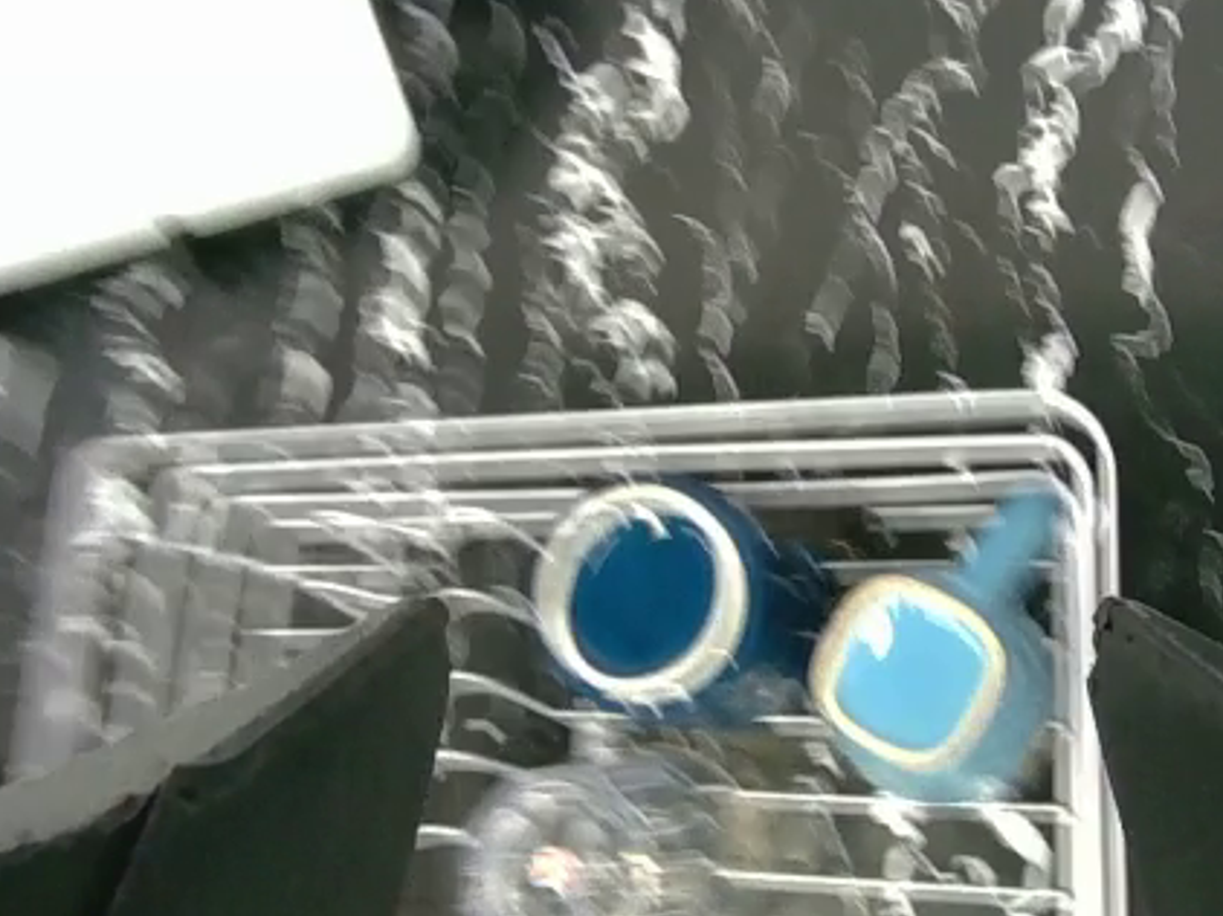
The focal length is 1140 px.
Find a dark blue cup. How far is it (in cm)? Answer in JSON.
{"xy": [682, 615], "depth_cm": 37.5}
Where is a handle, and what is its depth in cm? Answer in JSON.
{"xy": [998, 563], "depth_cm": 35.3}
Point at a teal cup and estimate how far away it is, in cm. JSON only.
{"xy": [931, 673], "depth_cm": 32.9}
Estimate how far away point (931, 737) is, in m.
0.324
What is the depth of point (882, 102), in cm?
51.3
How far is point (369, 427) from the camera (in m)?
0.556
